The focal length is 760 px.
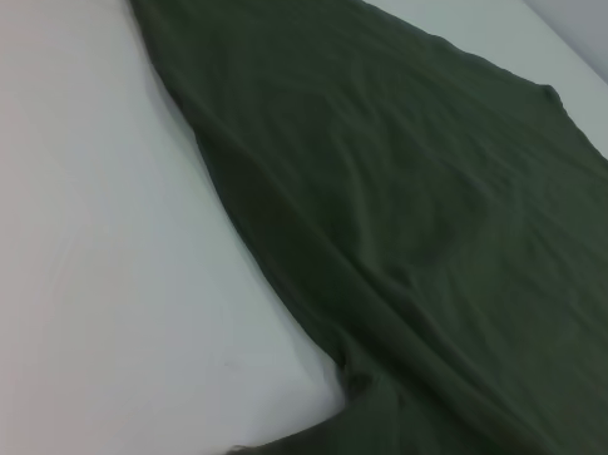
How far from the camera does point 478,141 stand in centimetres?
54.9

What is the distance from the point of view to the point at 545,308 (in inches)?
16.08

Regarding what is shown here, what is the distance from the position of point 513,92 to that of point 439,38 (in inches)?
3.38

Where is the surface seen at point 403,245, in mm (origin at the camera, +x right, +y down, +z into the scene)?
(48, 9, 371)

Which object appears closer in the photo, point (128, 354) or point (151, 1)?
point (128, 354)

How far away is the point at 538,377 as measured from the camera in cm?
35.0

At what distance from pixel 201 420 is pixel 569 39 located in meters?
1.100

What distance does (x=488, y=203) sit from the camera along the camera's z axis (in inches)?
18.38

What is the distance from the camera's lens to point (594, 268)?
1.622 ft

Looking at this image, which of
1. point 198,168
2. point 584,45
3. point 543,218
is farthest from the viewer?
point 584,45

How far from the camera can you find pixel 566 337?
39.6 centimetres

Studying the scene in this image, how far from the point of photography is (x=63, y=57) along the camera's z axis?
1.098 ft

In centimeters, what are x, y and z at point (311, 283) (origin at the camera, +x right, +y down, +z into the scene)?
(0.3, 2.3, 30.6)

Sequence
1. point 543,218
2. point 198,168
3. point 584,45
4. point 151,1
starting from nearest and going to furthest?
point 198,168
point 151,1
point 543,218
point 584,45

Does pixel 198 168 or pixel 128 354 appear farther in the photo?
pixel 198 168

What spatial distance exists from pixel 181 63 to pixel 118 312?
0.186 m

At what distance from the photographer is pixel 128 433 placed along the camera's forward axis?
0.685ft

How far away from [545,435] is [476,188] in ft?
0.628

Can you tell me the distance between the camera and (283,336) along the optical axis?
274mm

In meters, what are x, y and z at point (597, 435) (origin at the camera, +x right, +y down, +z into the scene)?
(0.130, 0.092, 0.341)

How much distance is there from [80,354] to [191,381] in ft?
0.112

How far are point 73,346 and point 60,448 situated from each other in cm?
3.3

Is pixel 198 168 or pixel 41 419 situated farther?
pixel 198 168
